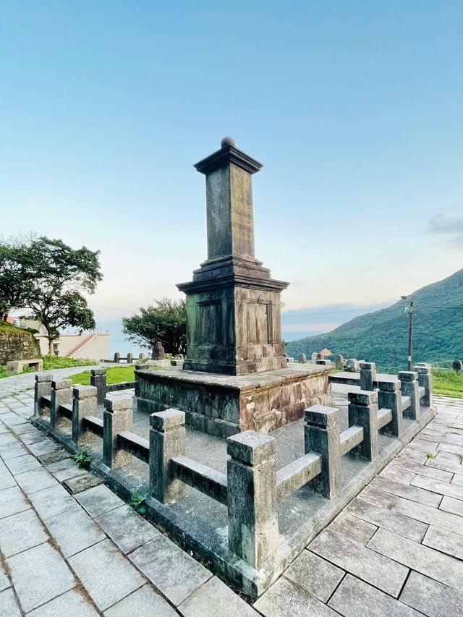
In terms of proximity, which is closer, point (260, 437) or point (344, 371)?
point (260, 437)

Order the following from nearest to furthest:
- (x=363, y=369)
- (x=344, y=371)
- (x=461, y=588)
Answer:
1. (x=461, y=588)
2. (x=363, y=369)
3. (x=344, y=371)

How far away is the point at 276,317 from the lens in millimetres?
6715

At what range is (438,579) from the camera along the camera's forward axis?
7.16 ft

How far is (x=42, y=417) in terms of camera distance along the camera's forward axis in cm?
638

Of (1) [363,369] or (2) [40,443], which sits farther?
(1) [363,369]

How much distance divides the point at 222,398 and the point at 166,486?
1.94m

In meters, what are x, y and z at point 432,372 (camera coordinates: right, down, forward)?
(9.65, 3.05, 13.49)

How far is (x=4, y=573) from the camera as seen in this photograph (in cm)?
229

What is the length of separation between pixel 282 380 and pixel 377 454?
5.81 ft

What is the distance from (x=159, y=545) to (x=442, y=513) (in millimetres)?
2928

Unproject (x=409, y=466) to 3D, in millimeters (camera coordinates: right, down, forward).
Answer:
(2559, 2272, 4059)

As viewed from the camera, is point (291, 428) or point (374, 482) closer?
point (374, 482)

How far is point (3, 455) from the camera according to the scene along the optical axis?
4699 millimetres

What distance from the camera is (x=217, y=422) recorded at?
4812 mm

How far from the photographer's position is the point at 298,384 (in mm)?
5680

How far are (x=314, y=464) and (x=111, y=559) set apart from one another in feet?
6.69

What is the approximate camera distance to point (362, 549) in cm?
247

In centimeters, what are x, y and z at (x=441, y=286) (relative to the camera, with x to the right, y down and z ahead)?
(5021, -536, 6731)

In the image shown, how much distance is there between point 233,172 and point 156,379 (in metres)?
5.00

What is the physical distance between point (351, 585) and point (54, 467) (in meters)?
4.11

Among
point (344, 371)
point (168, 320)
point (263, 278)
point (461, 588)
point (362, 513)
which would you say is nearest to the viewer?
point (461, 588)

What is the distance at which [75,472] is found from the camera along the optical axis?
3998 millimetres
